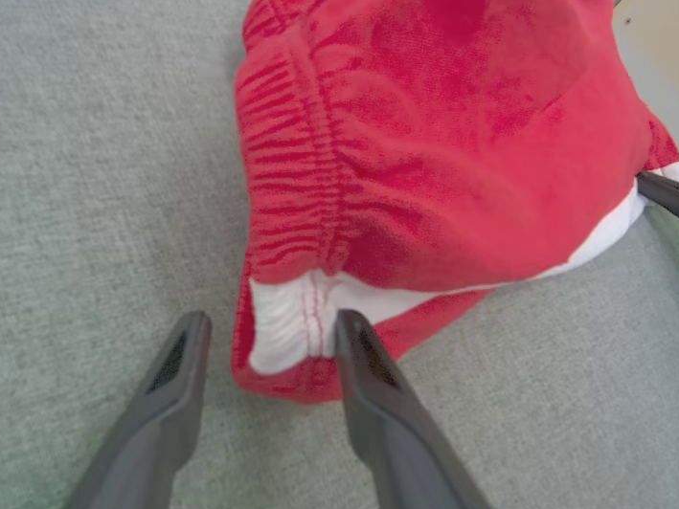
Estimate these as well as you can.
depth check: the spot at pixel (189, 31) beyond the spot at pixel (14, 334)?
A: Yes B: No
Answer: A
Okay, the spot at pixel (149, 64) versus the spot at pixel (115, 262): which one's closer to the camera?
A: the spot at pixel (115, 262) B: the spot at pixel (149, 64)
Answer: A
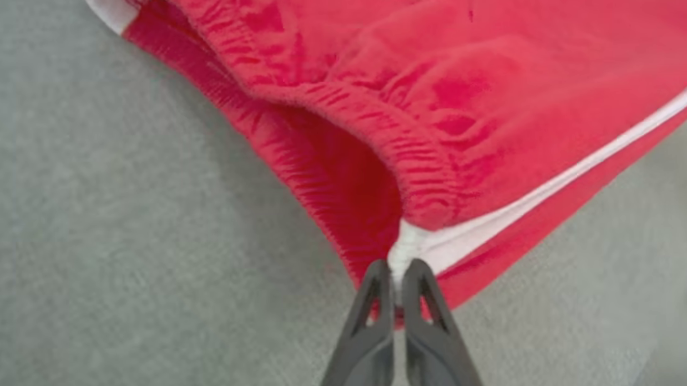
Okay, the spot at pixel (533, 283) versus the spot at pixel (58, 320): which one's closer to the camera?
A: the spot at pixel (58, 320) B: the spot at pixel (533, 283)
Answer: A
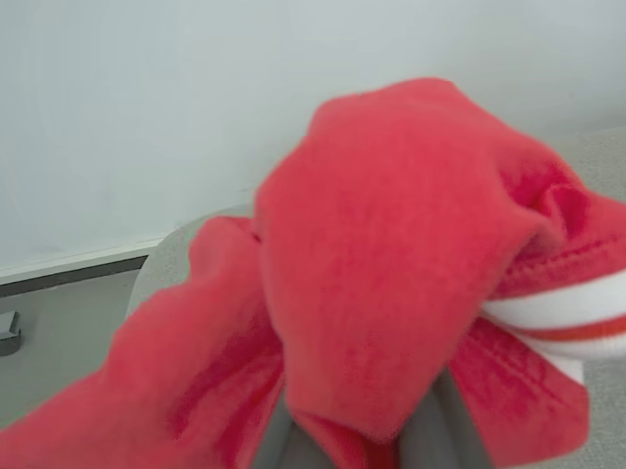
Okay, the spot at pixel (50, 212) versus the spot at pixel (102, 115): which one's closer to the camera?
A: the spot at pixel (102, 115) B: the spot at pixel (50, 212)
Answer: A
